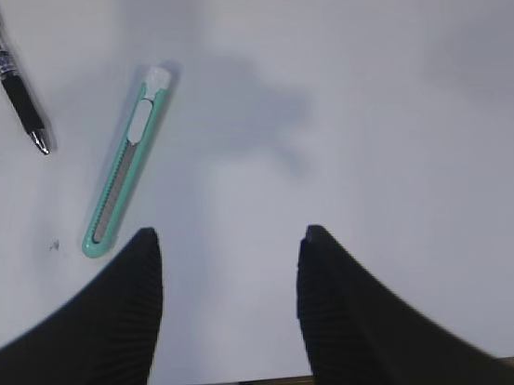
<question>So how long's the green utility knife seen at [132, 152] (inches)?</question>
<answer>5.0</answer>
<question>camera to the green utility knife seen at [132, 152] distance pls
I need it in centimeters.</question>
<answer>28.9</answer>
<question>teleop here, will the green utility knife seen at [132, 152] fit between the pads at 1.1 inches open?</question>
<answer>yes</answer>
